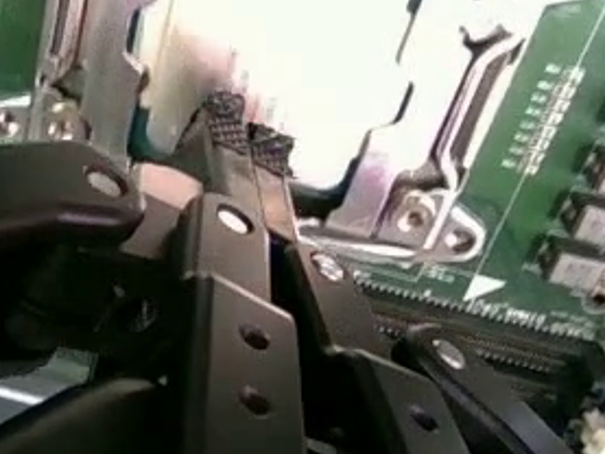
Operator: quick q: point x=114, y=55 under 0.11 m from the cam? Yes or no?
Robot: no
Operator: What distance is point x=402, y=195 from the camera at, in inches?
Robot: approximately 6.7 in
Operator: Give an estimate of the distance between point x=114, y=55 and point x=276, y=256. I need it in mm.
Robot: approximately 53 mm
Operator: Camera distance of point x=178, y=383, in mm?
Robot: approximately 84 mm
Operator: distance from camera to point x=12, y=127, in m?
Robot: approximately 0.167 m
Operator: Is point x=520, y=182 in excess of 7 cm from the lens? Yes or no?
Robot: yes
